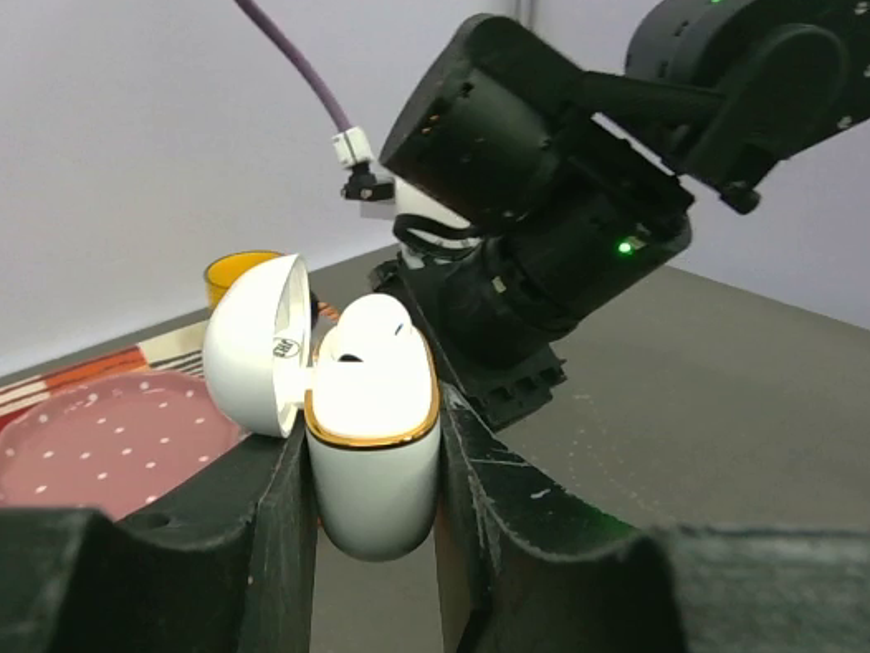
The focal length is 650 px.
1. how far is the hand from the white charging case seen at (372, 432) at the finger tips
~5 centimeters
